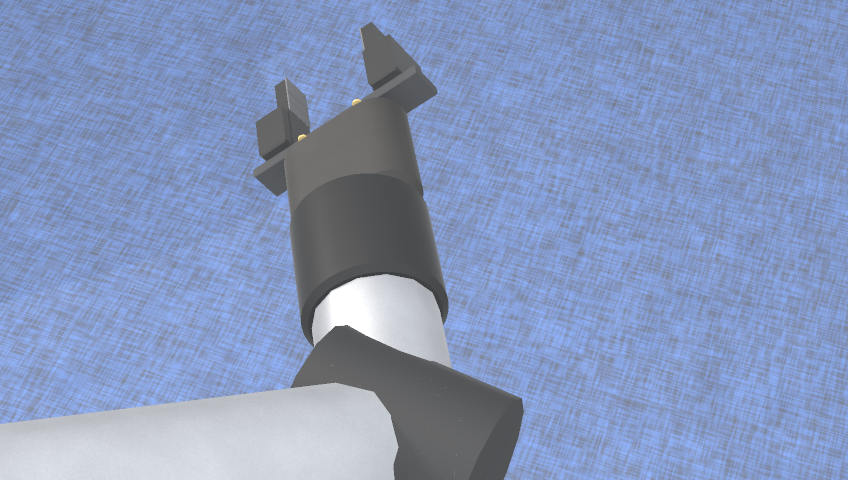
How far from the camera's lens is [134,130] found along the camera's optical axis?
7.624 ft

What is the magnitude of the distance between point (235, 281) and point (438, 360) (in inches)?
60.30

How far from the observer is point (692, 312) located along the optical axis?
6.967ft

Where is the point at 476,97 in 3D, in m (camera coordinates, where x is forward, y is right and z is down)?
(2.364, 0.080, -0.217)

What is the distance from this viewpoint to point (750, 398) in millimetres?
2041

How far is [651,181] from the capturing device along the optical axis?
2263mm

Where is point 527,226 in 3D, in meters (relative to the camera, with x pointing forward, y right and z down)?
(2.214, 0.148, -0.019)

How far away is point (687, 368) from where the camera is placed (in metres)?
2.069

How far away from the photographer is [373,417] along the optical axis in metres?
0.600

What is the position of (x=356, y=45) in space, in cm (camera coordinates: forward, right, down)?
(243.0, -10.6, -30.4)

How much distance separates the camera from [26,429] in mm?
516

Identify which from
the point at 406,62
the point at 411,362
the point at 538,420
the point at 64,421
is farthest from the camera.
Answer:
the point at 538,420

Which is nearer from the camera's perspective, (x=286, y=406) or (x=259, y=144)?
(x=286, y=406)

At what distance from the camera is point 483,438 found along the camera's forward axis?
0.599 metres

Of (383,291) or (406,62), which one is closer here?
(383,291)

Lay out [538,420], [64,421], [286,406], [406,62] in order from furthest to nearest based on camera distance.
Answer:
[538,420] > [406,62] > [286,406] > [64,421]

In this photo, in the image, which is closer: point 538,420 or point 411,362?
point 411,362

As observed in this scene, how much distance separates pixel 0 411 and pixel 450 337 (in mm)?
601

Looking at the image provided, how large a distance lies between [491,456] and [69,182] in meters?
1.740

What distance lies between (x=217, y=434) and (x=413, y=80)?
262 mm

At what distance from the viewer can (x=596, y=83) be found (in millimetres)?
2381

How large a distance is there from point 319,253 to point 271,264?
4.920 feet

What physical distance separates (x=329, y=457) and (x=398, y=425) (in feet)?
0.120
